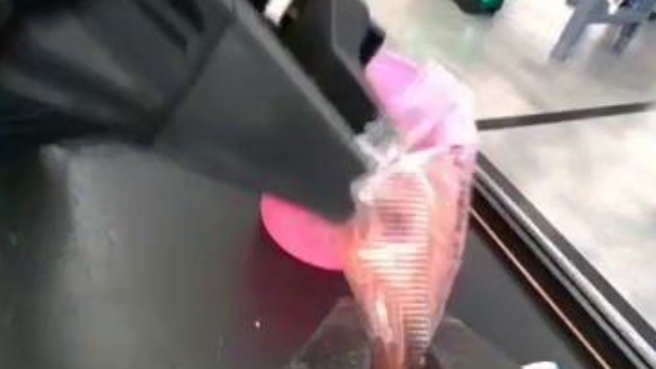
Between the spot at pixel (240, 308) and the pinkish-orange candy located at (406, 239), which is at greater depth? the spot at pixel (240, 308)
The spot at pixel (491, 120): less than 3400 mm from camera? yes
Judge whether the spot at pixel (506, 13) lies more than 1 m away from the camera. yes
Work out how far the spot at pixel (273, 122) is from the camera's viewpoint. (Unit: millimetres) about 111 mm
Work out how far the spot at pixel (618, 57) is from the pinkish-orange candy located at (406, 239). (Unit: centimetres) about 382.0 cm
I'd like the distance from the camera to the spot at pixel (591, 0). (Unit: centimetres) about 301.1 cm
